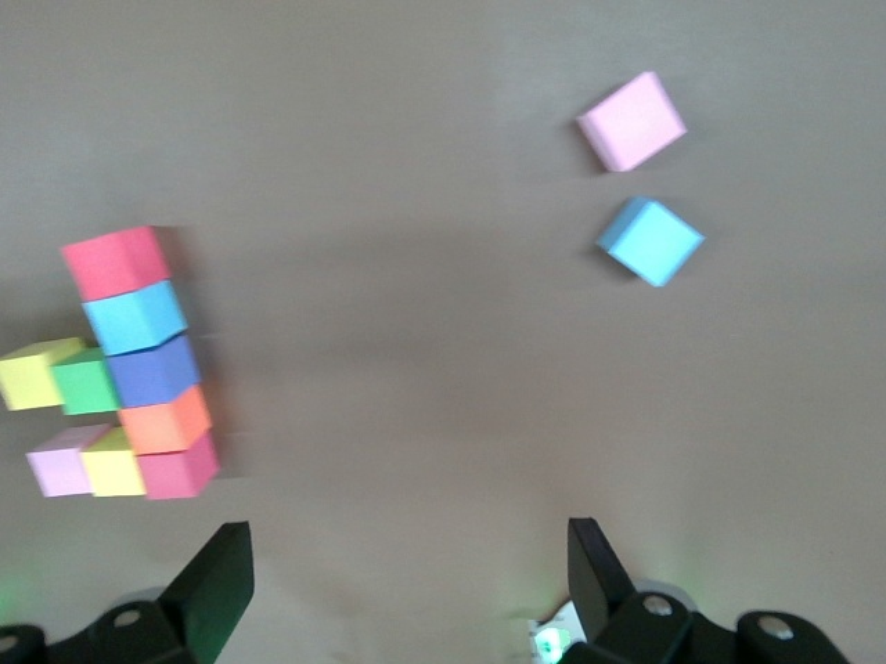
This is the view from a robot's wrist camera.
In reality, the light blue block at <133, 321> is 0.059 m wide.
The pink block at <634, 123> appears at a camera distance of 0.466 m.
